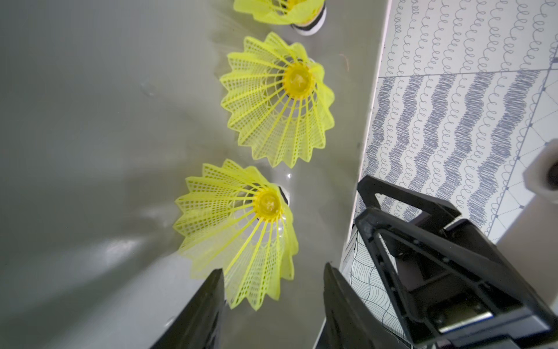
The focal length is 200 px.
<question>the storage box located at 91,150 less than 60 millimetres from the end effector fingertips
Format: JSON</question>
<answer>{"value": false}</answer>
